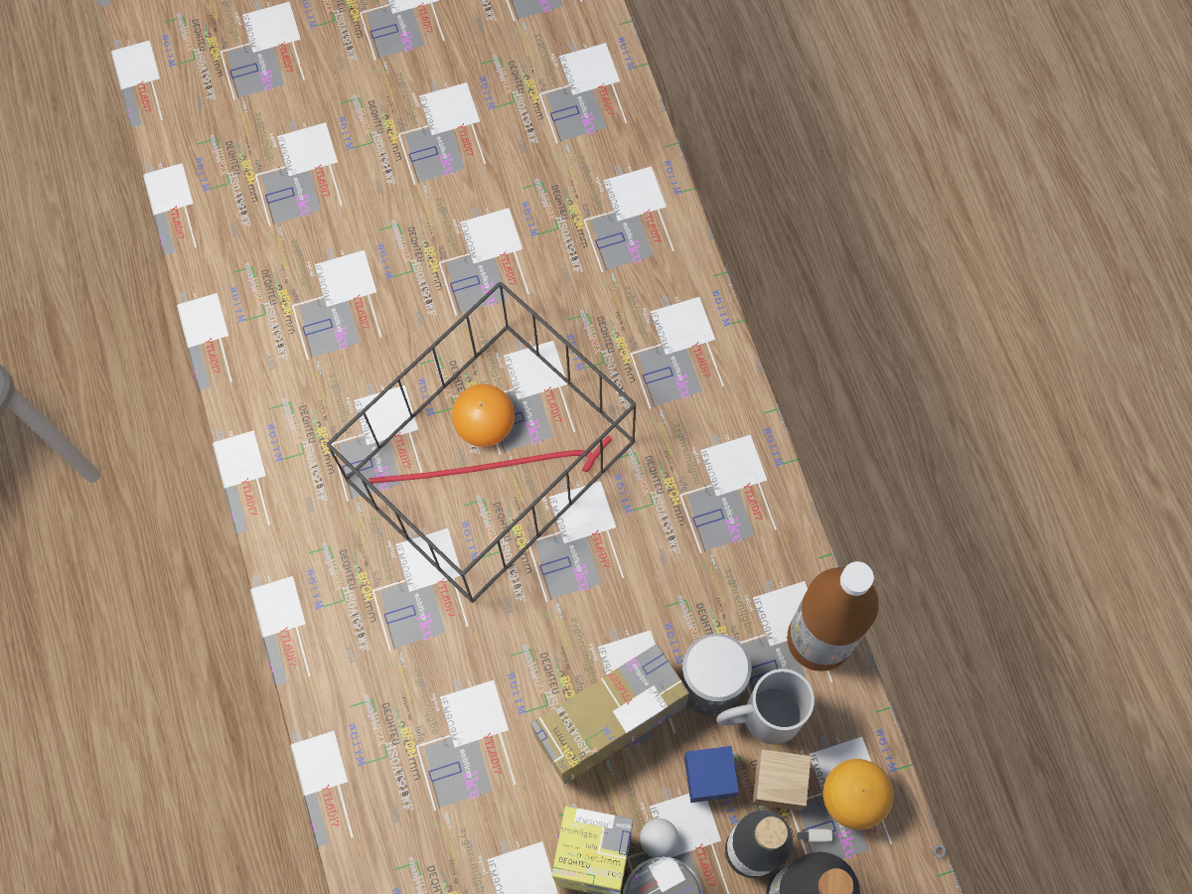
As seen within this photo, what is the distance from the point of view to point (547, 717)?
5.656 feet

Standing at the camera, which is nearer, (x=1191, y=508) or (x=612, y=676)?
(x=612, y=676)

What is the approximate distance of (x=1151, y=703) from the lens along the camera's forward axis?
2675 mm

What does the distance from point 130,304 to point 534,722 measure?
5.015ft

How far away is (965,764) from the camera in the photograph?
2647 mm

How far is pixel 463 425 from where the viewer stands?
187.3 cm

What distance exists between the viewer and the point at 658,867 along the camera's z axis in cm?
162.8

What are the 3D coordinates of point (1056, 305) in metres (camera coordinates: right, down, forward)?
(0.829, -0.255, 2.899)

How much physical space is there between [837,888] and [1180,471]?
5.216ft

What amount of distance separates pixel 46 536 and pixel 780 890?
1.66 metres

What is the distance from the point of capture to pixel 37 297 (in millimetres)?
2923

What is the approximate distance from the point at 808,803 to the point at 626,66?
957 millimetres

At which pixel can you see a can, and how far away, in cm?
(715, 673), 172.6 cm

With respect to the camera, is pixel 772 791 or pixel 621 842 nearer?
pixel 621 842

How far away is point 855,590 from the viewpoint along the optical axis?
1558 millimetres

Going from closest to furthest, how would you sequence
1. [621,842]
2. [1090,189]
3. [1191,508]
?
1. [621,842]
2. [1191,508]
3. [1090,189]

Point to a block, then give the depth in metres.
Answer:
(782,780), 1.746 metres

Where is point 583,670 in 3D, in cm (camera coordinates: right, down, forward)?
(-1.4, 25.5, 183.9)

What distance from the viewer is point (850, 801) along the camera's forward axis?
1725 millimetres
